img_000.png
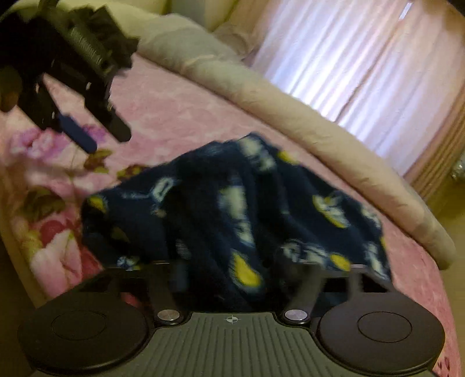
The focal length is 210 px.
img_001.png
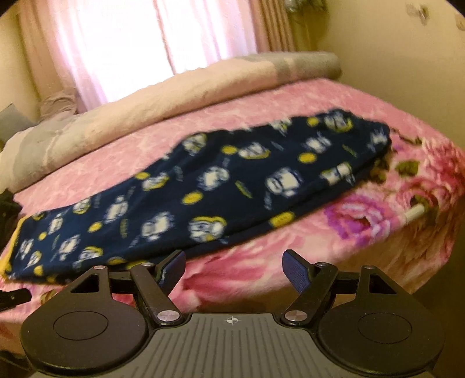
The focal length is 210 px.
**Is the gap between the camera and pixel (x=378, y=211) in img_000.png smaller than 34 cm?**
no

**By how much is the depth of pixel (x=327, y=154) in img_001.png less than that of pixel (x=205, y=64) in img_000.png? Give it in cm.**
45.2 cm

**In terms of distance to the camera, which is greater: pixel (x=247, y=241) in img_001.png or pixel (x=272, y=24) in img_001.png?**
pixel (x=272, y=24) in img_001.png

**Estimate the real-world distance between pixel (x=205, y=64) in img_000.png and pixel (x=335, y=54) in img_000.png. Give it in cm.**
137.0 cm

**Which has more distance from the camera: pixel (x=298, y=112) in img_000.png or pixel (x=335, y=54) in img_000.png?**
pixel (x=335, y=54) in img_000.png

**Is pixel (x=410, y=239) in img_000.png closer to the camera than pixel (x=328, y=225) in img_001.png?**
no

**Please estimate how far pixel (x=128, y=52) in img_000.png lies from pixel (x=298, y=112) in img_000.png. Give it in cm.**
61.5 cm

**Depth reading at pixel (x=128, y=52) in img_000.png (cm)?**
46.4 cm

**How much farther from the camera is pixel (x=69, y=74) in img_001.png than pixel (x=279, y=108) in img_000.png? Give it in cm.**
66.6 cm

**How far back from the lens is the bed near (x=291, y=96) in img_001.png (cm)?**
69.4 cm

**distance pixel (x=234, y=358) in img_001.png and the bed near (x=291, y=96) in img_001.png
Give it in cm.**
80.4 cm

